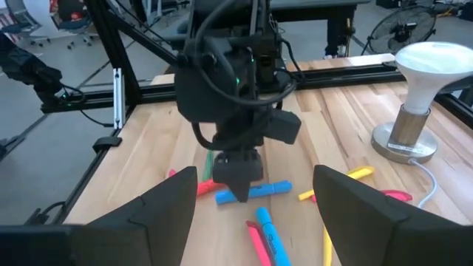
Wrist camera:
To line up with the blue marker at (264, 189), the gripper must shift right.
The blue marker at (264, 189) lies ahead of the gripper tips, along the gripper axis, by 22.3 cm.
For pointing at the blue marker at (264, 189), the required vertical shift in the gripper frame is down.
